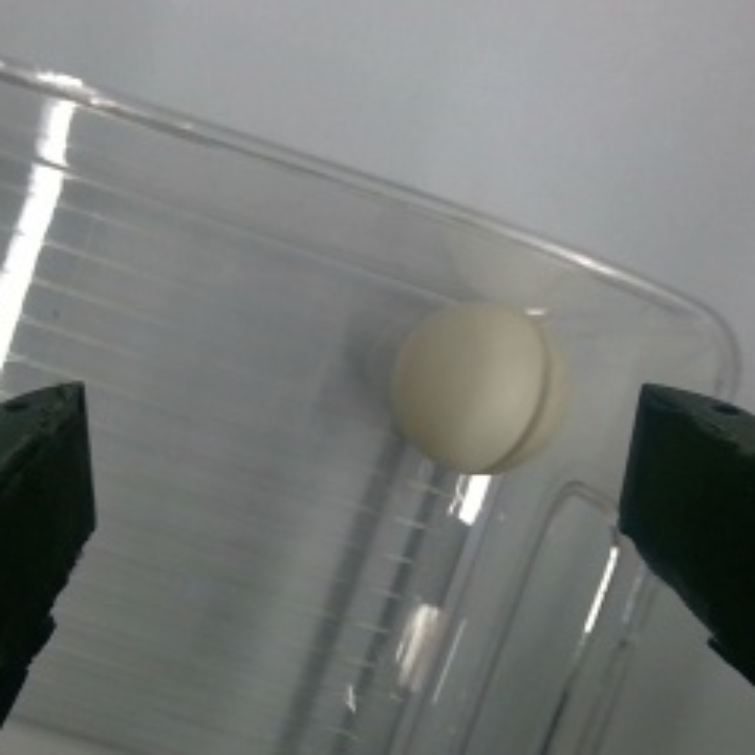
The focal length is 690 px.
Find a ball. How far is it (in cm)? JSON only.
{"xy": [473, 385], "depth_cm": 14.4}
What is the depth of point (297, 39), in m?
0.177
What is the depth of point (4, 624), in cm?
7.3
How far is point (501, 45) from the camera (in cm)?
17.8
